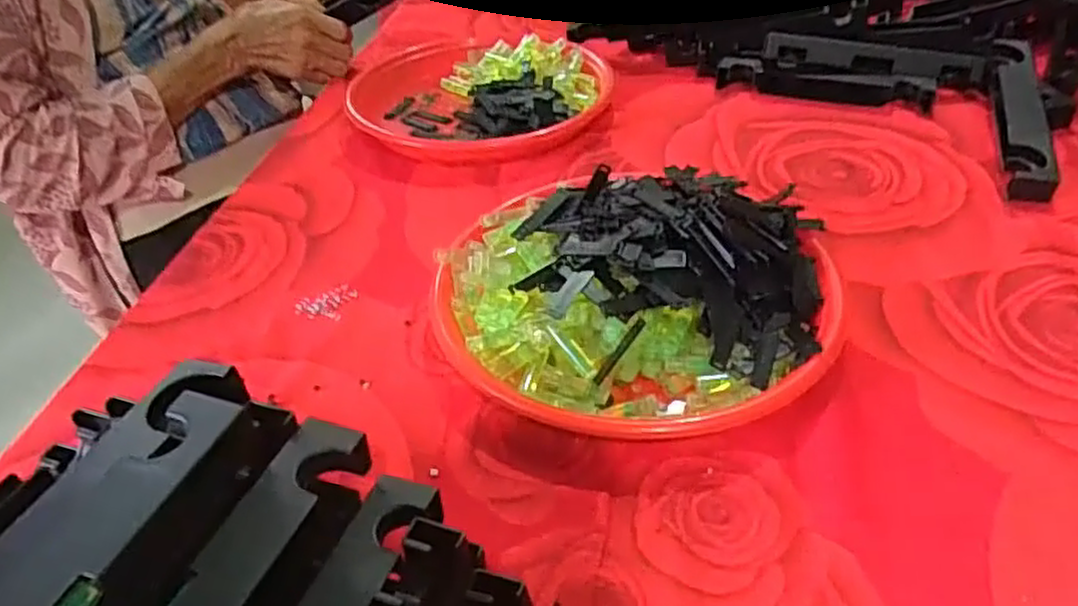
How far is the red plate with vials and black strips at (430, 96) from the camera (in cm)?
73.3
